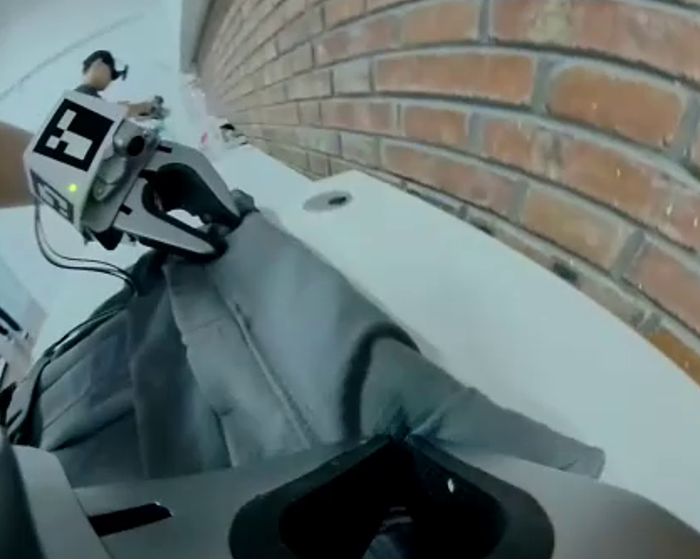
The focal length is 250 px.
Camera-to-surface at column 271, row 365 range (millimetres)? 142
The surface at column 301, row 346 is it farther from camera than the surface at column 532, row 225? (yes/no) No.
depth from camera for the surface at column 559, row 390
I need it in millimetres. 107
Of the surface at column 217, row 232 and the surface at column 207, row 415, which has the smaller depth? surface at column 207, row 415
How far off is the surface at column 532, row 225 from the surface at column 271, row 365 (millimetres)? 271
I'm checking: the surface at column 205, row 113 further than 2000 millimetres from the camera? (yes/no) No.
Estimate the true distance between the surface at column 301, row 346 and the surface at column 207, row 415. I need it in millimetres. 73
